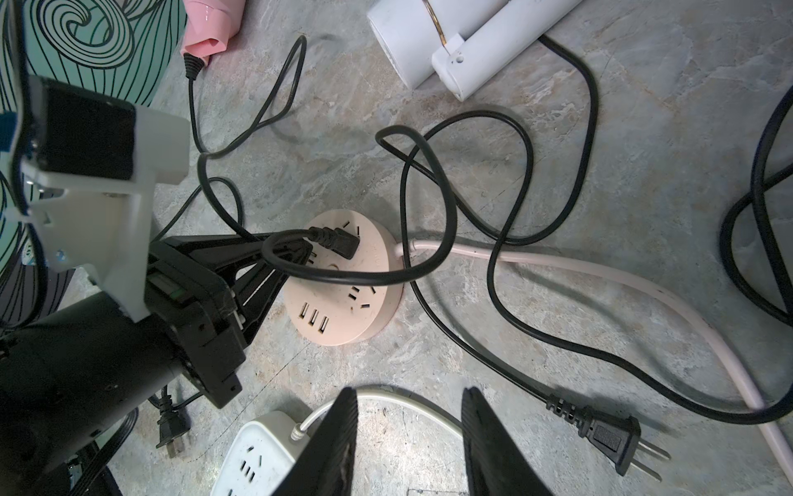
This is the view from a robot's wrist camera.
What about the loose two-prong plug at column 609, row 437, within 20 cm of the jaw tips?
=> yes
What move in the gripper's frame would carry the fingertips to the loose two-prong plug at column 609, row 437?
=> right by 11.8 cm, down by 7.6 cm, forward by 3.5 cm
